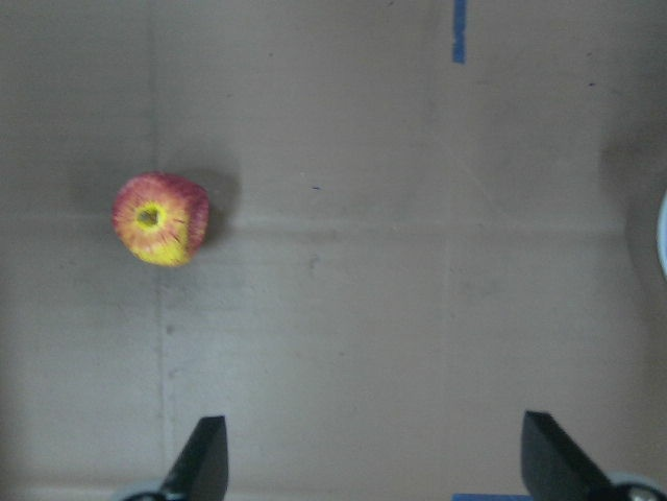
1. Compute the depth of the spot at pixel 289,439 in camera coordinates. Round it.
Around 0.42 m.
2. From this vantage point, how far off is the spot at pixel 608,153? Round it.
Roughly 0.40 m.
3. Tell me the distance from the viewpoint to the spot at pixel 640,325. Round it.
The depth is 0.41 m.
